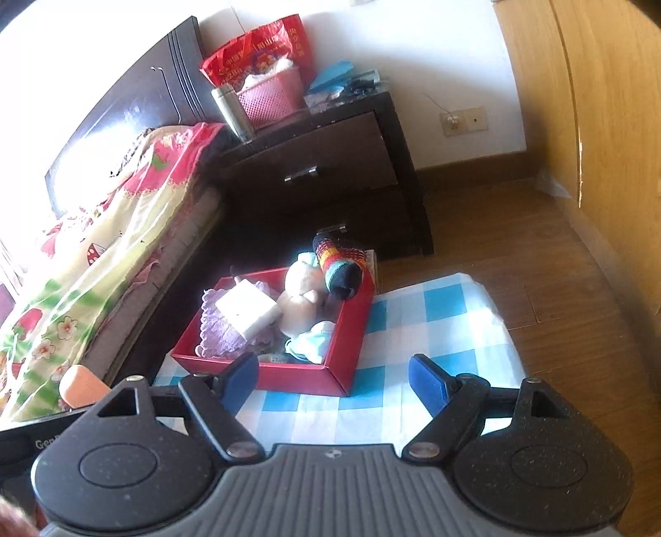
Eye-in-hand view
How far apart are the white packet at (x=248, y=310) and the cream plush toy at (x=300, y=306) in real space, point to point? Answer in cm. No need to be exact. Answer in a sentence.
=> The segment joining the white packet at (x=248, y=310) and the cream plush toy at (x=300, y=306) has a length of 7 centimetres.
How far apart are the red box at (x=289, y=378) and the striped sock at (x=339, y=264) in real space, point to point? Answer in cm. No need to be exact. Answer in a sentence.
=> The segment joining the red box at (x=289, y=378) and the striped sock at (x=339, y=264) has a length of 15 centimetres.
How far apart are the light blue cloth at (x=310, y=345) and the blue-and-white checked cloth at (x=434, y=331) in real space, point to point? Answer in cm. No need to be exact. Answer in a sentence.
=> The segment joining the light blue cloth at (x=310, y=345) and the blue-and-white checked cloth at (x=434, y=331) has a length of 16 centimetres.
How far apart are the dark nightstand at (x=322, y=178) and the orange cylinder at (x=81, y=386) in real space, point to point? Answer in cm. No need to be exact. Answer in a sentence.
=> The segment joining the dark nightstand at (x=322, y=178) and the orange cylinder at (x=81, y=386) has a length of 71 centimetres.
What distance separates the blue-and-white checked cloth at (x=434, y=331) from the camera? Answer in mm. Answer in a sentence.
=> The camera sees the blue-and-white checked cloth at (x=434, y=331) at a depth of 380 millimetres.
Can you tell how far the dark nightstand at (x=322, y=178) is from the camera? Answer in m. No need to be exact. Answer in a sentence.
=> The dark nightstand at (x=322, y=178) appears at a camera distance of 0.78 metres.
